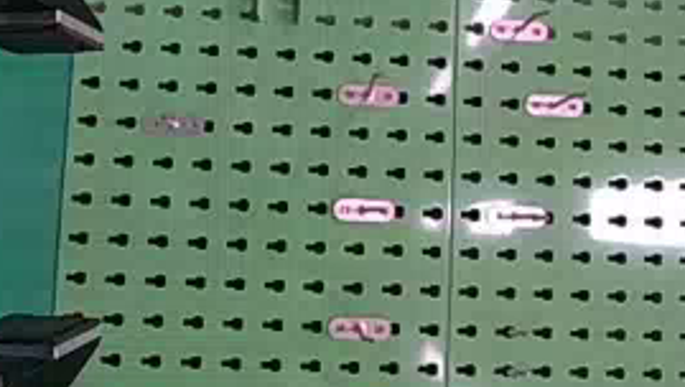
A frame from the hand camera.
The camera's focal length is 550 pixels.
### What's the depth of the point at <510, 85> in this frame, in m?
0.786 meters

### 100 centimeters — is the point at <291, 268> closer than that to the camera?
yes

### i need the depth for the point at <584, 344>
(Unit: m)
0.775 meters

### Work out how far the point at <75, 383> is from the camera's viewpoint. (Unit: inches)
29.0 inches

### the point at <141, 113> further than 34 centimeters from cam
yes

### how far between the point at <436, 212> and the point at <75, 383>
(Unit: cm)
54.8 centimeters

